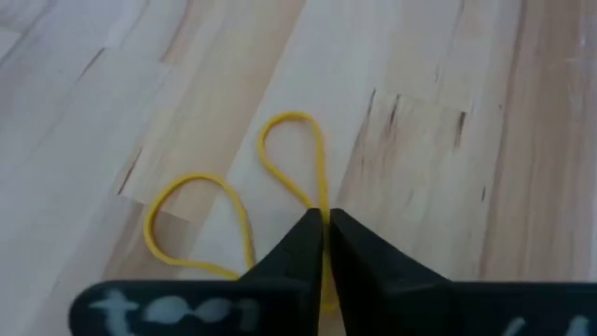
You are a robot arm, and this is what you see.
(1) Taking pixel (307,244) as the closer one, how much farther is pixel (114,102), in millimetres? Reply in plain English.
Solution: Pixel (114,102) is farther from the camera than pixel (307,244) by 32mm.
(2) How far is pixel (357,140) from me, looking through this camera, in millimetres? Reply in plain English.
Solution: Pixel (357,140) is at a depth of 97mm.
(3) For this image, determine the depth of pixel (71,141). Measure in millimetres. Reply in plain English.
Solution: The z-distance from the camera to pixel (71,141) is 105mm.
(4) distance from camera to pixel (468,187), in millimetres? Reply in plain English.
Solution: From the lens, pixel (468,187) is about 91mm away.
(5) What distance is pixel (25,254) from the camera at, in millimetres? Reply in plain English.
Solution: The depth of pixel (25,254) is 96mm.
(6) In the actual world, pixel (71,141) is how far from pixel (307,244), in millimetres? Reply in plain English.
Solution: The actual distance between pixel (71,141) and pixel (307,244) is close to 92mm.
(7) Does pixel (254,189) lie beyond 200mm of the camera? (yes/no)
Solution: no
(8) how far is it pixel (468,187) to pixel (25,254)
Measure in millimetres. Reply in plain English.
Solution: The estimated distance from pixel (25,254) to pixel (468,187) is 141mm.
